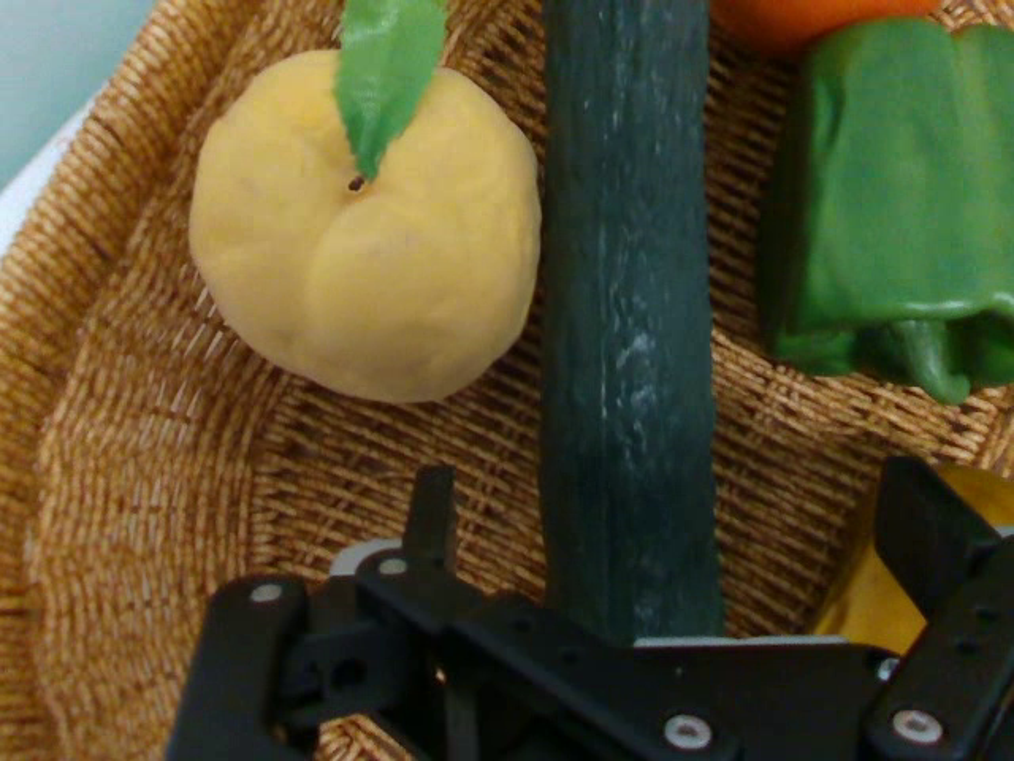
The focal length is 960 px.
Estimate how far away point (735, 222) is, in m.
0.267
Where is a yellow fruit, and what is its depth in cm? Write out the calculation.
Position in the image: (366, 256)
Edges: (194, 177), (538, 261)
Span in the image = √((538 − 194)² + (261 − 177)²) = 354 px
Physical span ≈ 7.4 cm
Distance from the camera = focal length × physical span / span in the image = 960 × 7.4 / 354 = 20.1 cm
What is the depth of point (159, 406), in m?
0.239
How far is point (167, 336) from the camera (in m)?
0.237
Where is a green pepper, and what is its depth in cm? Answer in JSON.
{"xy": [903, 191], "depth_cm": 20.7}
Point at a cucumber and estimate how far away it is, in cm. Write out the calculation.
Position in the image: (626, 317)
Edges: (545, 322), (710, 317)
Span in the image = √((710 − 545)² + (322 − 317)²) = 165 px
Physical span ≈ 3.5 cm
Distance from the camera = focal length × physical span / span in the image = 960 × 3.5 / 165 = 20.4 cm
